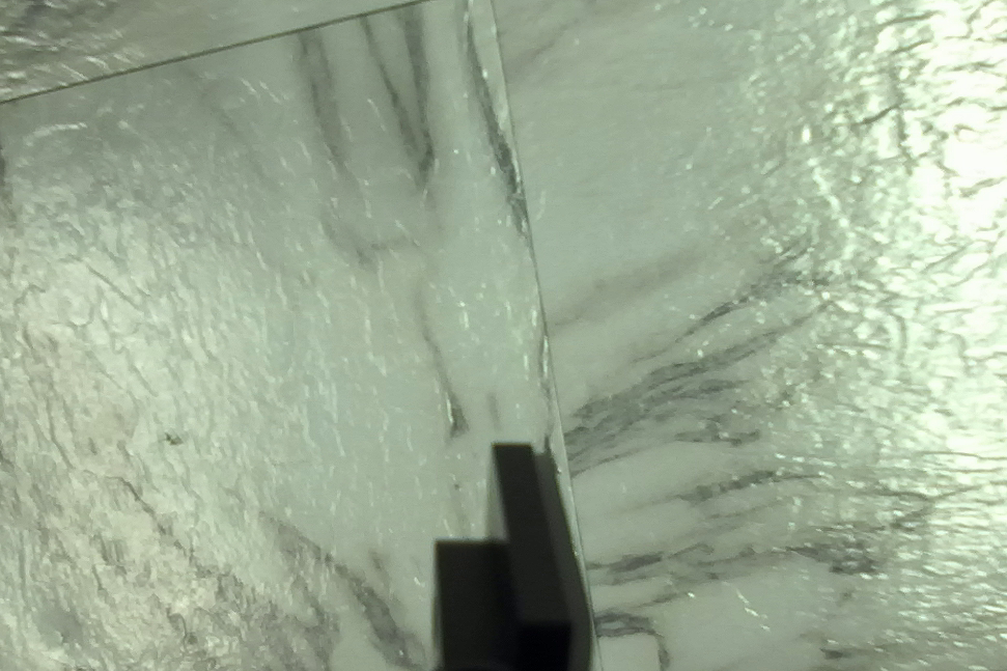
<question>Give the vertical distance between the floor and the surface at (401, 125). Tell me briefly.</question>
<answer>Its height is 0 millimeters.</answer>
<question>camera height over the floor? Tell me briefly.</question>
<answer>It's 293 millimeters up.</answer>
